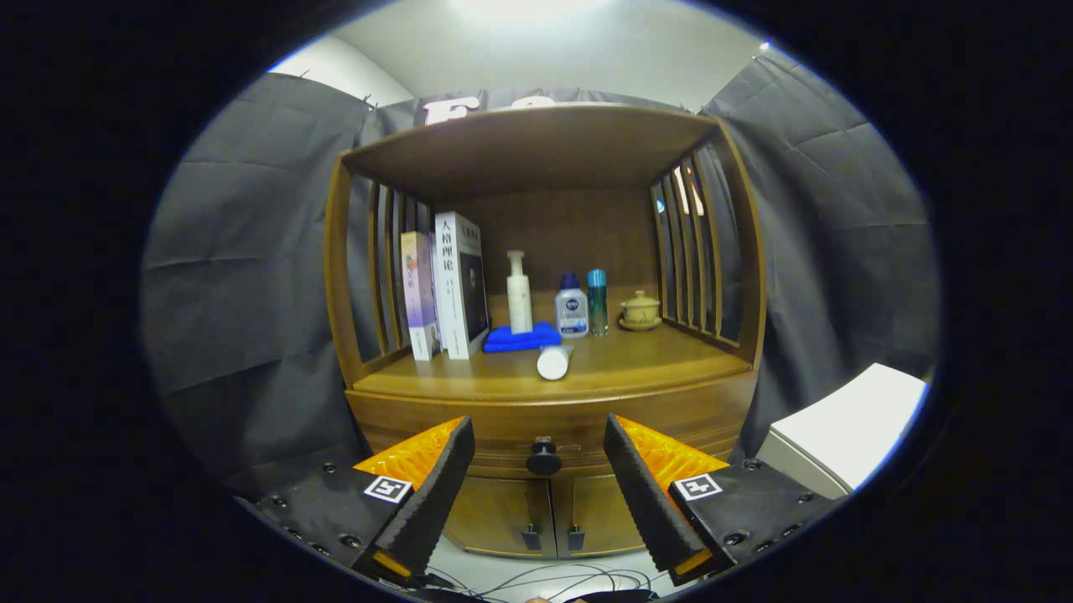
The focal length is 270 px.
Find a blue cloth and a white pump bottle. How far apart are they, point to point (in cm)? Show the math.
Blue cloth: pixel (505, 342), depth ≈ 45.8 cm
White pump bottle: pixel (520, 306), depth ≈ 51.5 cm
Difference in the image plane ≈ 7.2 cm
Depth difference = 51.5 - 45.8 = 5.7 cm
Distance = √(difference in the image plane² + depth difference²) = √(7.2² + 5.7²) = 9.2 cm
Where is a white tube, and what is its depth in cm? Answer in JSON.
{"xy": [553, 361], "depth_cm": 31.5}
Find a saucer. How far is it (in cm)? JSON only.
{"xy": [627, 325], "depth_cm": 52.8}
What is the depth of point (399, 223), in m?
0.445
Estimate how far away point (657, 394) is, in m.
0.263
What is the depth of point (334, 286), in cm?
28.5
